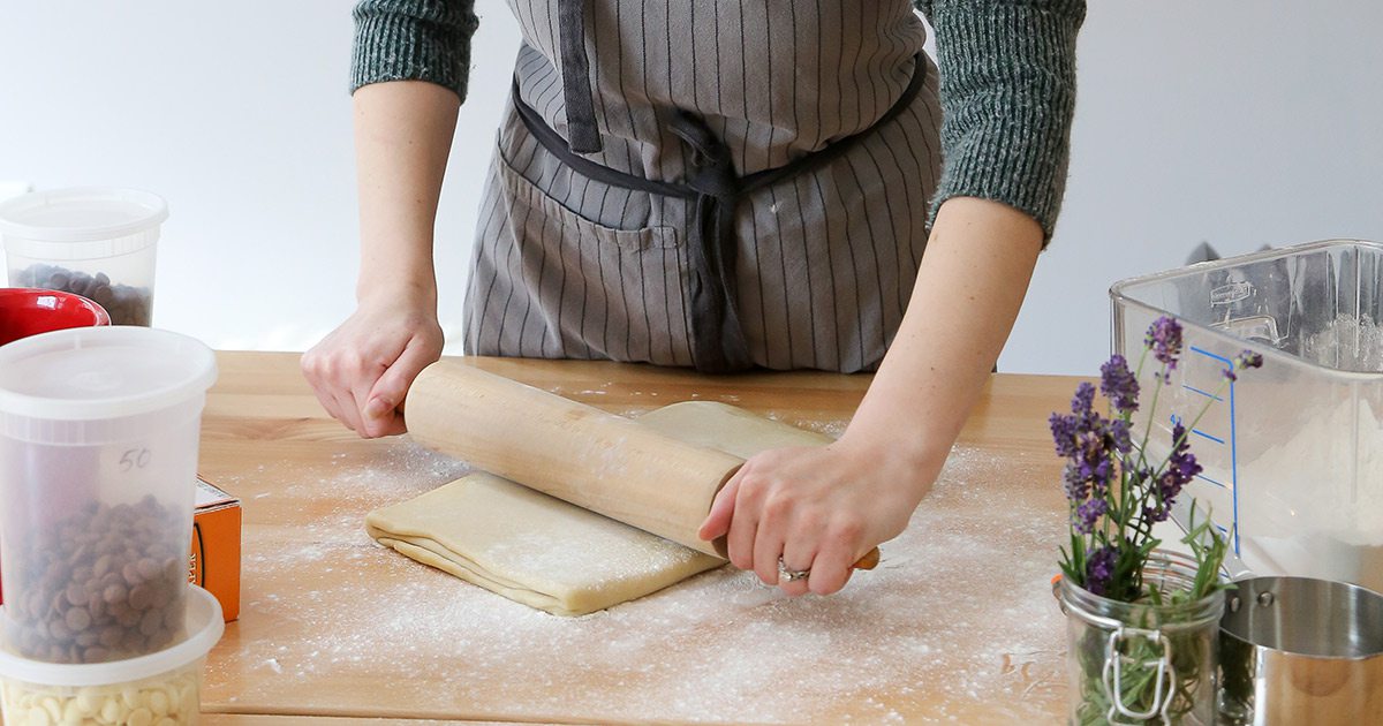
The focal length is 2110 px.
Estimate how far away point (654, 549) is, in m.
1.429
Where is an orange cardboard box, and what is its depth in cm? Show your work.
Location: (217, 546)
Endpoints: (209, 483), (226, 621)
Apparent span = sqrt((226 - 209)^2 + (621 - 483)^2) = 139 px
Physical span: about 8.8 cm
Depth = focal length * physical span / apparent span = 2110 * 8.8 / 139 = 133.6 cm
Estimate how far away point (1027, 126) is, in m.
1.460
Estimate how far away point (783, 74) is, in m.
1.657
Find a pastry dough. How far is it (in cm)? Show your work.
Location: (560, 530)
Endpoints: (382, 542), (825, 438)
Apparent span = sqrt((825 - 382)^2 + (542 - 438)^2) = 455 px
Physical span: about 31.0 cm
Depth = focal length * physical span / apparent span = 2110 * 31.0 / 455 = 143.8 cm
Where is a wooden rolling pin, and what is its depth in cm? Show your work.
Location: (574, 451)
Endpoints: (408, 393), (877, 559)
Apparent span = sqrt((877 - 408)^2 + (559 - 393)^2) = 498 px
Physical span: about 34.9 cm
Depth = focal length * physical span / apparent span = 2110 * 34.9 / 498 = 147.9 cm
